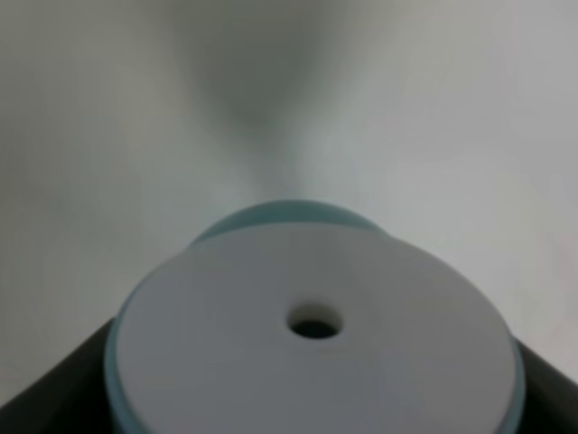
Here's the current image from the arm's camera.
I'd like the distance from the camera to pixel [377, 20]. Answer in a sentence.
In camera coordinates, pixel [377, 20] has a depth of 8.2 in.

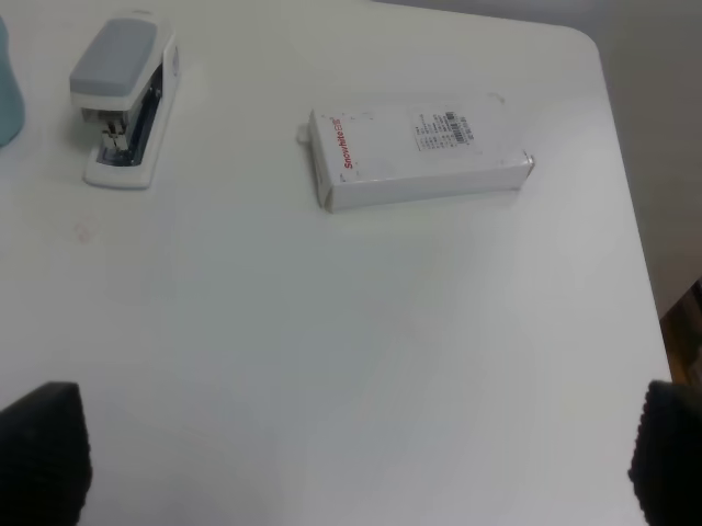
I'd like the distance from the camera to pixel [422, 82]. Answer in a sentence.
In camera coordinates, pixel [422, 82] has a depth of 23.2 in.

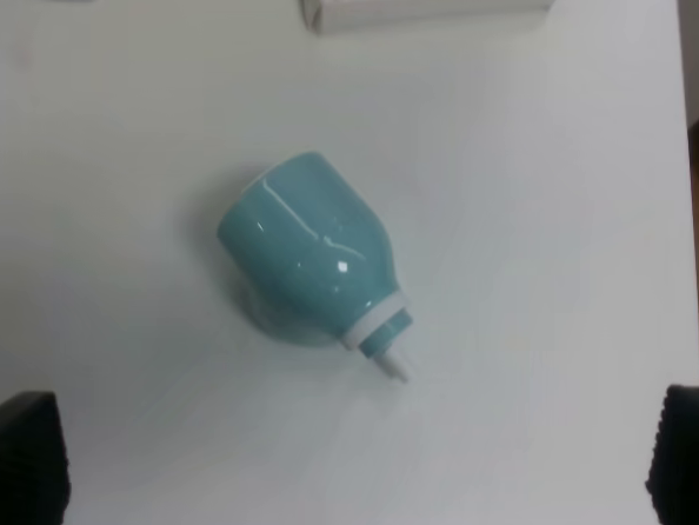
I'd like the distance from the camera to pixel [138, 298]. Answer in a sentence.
In camera coordinates, pixel [138, 298] has a depth of 14.2 in.

